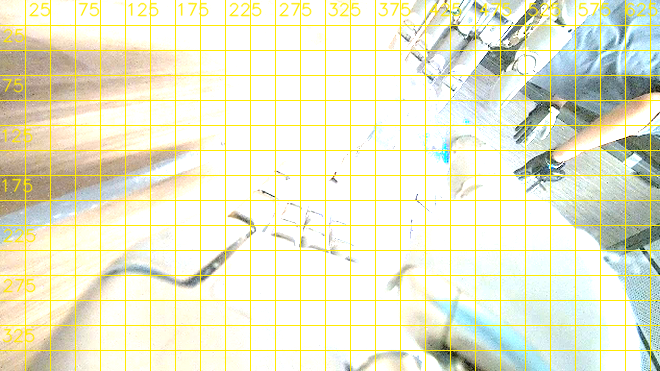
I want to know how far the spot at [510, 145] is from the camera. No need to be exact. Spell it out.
one thousand six hundred twenty-nine millimetres
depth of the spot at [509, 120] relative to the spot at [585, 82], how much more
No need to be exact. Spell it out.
six hundred sixty millimetres
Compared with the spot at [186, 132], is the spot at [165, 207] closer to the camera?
no
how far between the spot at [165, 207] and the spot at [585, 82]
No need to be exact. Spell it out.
one thousand four hundred fifty-two millimetres
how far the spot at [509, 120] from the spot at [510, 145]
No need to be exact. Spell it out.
one hundred sixty-three millimetres
